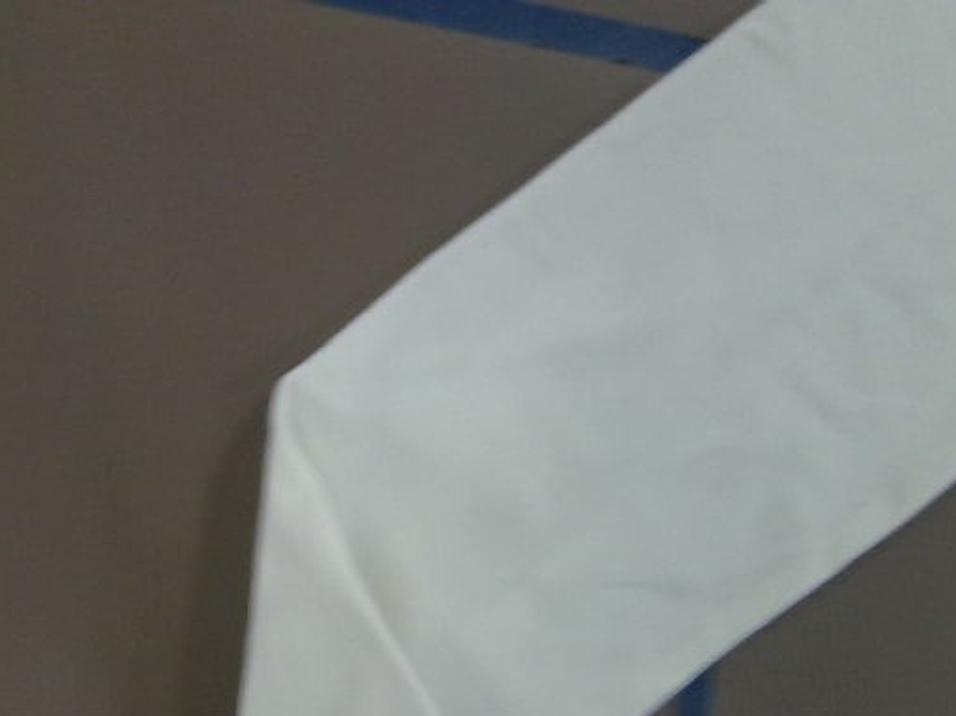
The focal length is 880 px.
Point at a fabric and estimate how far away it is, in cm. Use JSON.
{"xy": [682, 378], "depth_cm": 21.4}
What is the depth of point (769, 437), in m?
0.22
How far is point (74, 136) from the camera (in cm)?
18.8
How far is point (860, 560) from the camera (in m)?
0.23
